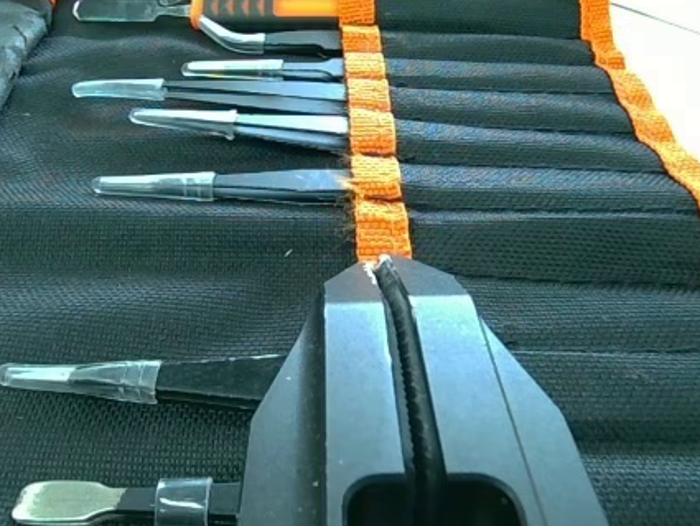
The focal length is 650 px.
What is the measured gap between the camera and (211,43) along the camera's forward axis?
0.179 metres

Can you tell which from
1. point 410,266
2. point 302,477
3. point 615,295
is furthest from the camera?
point 615,295

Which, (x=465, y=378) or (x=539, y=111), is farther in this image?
(x=539, y=111)

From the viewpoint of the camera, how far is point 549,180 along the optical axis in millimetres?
144

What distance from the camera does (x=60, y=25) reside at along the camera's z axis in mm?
187

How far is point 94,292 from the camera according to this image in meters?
0.121

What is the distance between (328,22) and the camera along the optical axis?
18.7 cm

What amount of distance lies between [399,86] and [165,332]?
0.301 ft

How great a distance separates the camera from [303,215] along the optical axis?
13.4 cm

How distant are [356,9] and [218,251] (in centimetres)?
9.7

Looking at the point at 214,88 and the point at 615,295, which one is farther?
the point at 214,88

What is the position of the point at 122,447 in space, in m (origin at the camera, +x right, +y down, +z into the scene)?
(-0.036, 0.029, 0.101)

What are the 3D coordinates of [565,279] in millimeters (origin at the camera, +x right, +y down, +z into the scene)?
(42, 3, 128)

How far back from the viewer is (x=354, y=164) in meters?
0.143

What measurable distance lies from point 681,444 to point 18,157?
0.146 meters

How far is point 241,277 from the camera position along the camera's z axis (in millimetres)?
126

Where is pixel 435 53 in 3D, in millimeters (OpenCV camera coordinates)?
(24, -58, 179)

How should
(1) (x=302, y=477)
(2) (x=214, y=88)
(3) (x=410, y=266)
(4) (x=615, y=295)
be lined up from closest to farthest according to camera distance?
(1) (x=302, y=477) < (3) (x=410, y=266) < (4) (x=615, y=295) < (2) (x=214, y=88)

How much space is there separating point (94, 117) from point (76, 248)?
0.045 meters

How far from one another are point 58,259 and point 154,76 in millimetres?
63

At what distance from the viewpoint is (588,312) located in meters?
0.122

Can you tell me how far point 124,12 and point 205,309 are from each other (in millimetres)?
115

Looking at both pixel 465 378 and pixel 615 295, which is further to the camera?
pixel 615 295
